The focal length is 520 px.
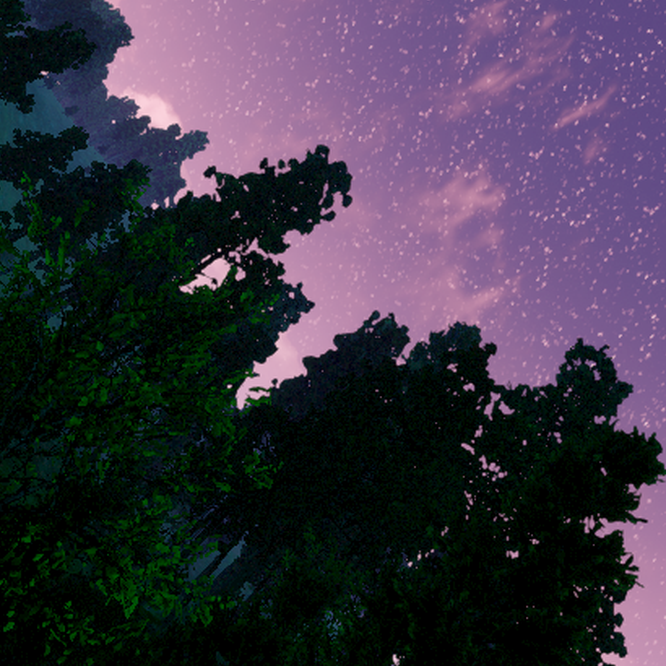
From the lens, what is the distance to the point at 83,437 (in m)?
9.39

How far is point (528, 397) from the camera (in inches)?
2450

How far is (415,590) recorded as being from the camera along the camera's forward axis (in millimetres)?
15985

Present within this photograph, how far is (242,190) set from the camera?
245ft

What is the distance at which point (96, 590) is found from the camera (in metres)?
36.2

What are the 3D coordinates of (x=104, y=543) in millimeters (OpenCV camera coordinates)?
(-3711, 3363, 9552)

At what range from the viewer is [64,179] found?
263ft

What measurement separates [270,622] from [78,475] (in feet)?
51.4

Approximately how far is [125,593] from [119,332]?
437 centimetres

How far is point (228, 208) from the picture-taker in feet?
222

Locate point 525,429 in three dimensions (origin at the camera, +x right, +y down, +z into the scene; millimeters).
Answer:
(18453, 8667, 49559)

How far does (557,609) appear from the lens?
15.7m

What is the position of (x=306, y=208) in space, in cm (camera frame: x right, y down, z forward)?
(-343, -1823, 7275)

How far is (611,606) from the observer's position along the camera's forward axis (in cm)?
5897

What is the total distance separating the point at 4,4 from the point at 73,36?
8.99 metres
